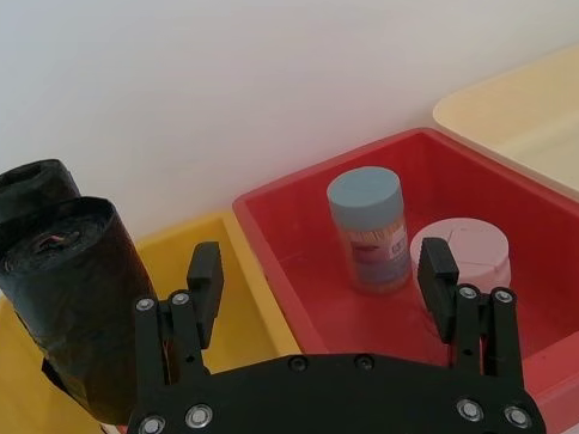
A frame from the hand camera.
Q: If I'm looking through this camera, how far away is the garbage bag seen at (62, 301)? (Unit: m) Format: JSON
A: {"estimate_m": 0.172}
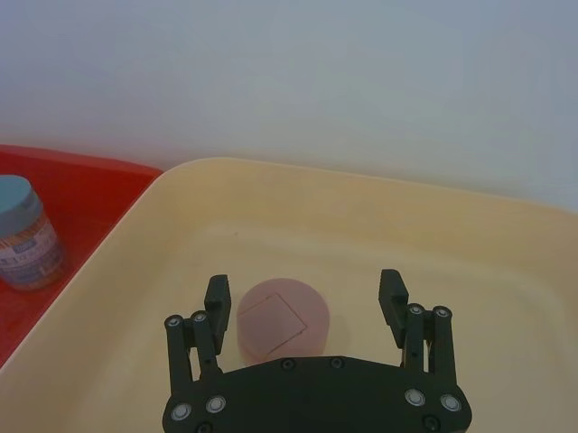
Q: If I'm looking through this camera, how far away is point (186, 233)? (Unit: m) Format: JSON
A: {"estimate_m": 0.321}
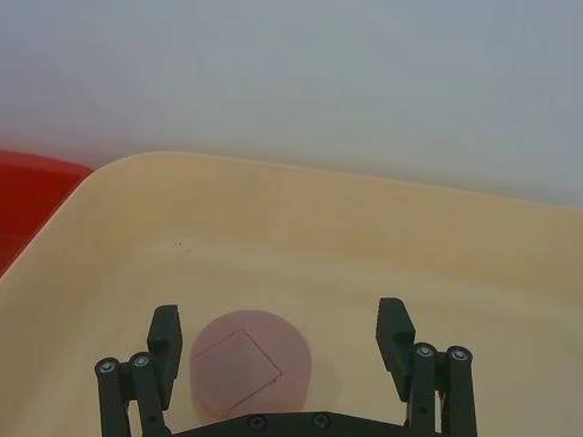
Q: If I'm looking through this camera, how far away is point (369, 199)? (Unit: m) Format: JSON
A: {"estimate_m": 0.298}
